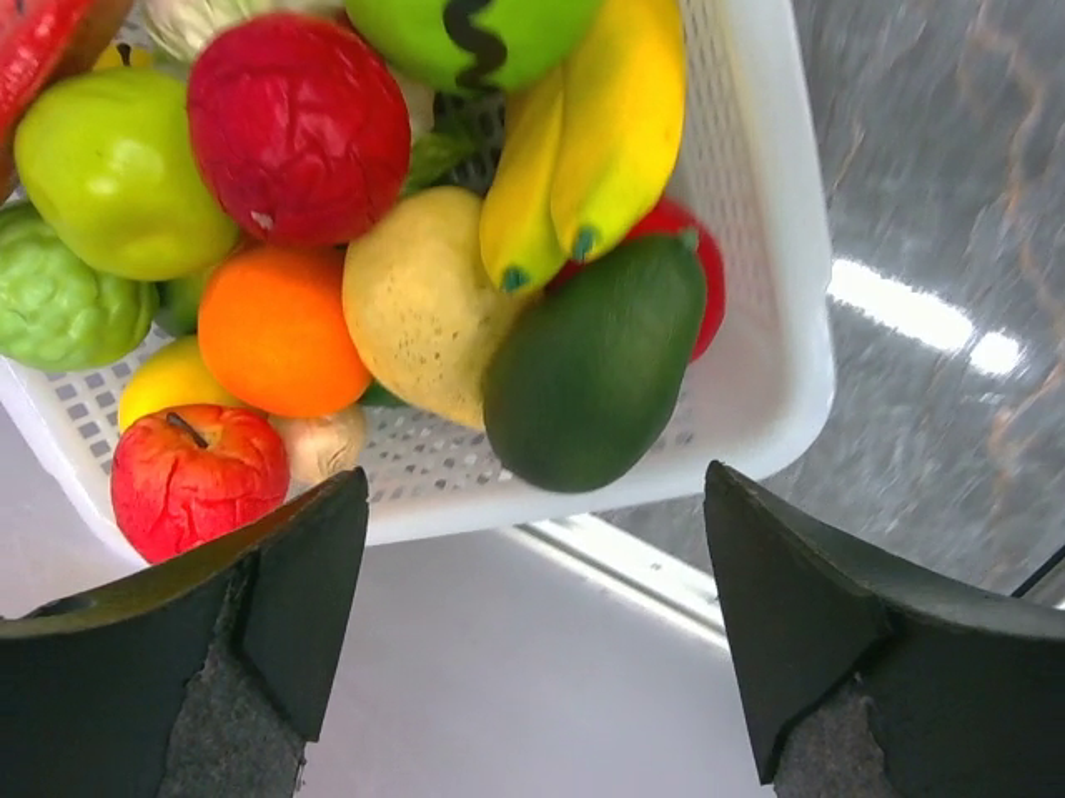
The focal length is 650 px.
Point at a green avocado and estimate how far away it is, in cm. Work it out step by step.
Position in the image: (591, 366)
Edges: (517, 475), (693, 235)
Size in the image = sqrt((693 - 517)^2 + (475 - 235)^2) = 298 px
Real size ≈ 9.2 cm
Depth = focal length * real size / size in the image = 650 * 9.2 / 298 = 20.1 cm
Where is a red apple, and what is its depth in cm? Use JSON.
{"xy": [192, 482], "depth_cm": 23.8}
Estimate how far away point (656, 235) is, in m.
0.19
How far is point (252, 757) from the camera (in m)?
0.09
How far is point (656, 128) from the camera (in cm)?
18.2
